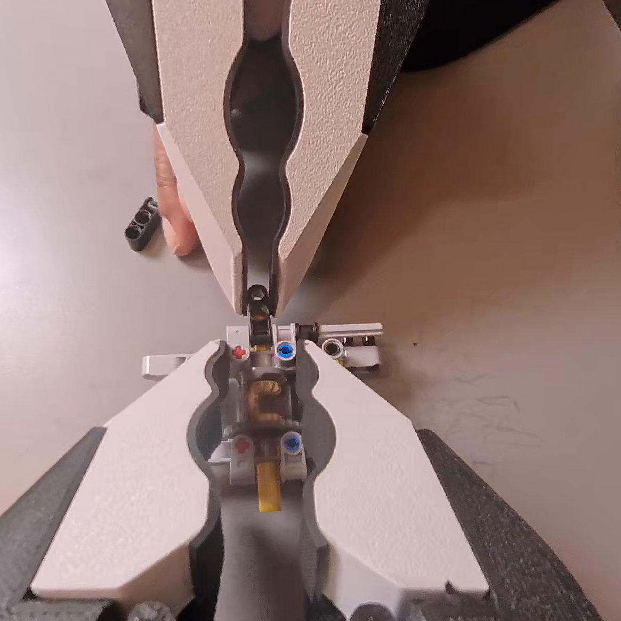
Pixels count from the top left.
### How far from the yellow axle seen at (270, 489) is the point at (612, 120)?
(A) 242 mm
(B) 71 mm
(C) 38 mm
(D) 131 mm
(A)

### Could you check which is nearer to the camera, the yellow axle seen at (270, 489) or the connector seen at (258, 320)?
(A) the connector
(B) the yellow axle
(B)

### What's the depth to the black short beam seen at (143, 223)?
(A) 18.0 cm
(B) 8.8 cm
(A)

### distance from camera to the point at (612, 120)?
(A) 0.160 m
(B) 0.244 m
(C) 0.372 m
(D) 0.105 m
(B)

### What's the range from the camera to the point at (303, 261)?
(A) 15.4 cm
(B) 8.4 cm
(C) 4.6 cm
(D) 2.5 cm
(A)

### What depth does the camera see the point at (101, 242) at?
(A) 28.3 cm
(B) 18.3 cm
(B)

